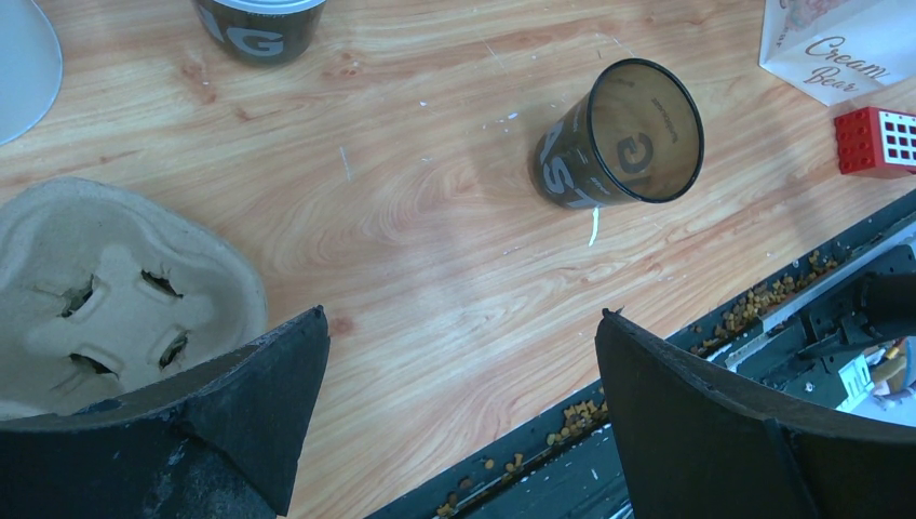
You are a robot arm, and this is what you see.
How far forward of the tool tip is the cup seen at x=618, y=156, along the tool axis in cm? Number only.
20
